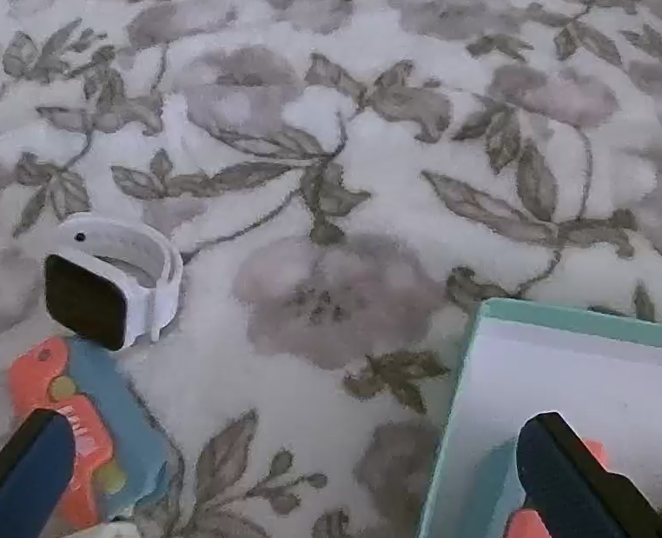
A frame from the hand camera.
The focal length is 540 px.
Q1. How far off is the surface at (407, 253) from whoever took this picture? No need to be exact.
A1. 21 centimeters

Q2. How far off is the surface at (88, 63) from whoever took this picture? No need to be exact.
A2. 27 centimeters

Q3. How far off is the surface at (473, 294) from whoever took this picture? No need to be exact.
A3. 20 centimeters

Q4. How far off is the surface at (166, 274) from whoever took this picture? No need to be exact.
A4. 19 centimeters

